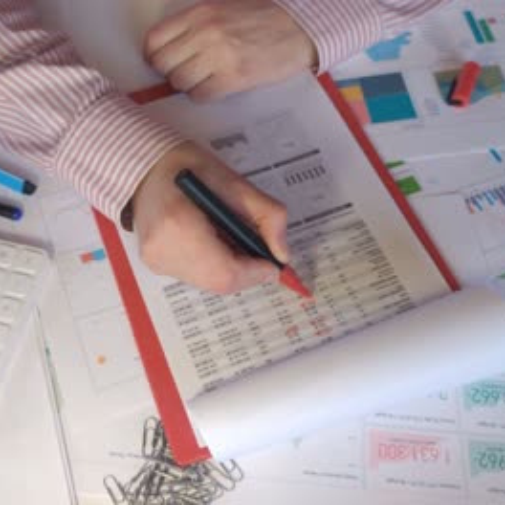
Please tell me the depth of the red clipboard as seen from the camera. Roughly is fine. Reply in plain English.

Roughly 713 mm from the viewpoint.

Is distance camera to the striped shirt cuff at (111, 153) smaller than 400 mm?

No

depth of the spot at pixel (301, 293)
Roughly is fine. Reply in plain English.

709 mm.

